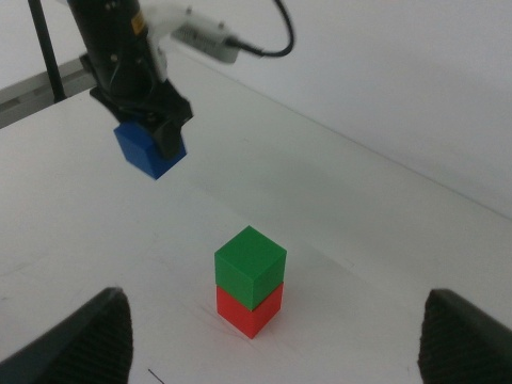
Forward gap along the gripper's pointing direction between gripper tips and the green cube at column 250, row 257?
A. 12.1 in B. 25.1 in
A. 12.1 in
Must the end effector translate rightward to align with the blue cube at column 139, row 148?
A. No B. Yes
A. No
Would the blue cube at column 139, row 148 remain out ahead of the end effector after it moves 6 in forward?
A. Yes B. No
A. Yes
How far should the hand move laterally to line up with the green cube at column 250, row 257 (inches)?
left 0.4 in
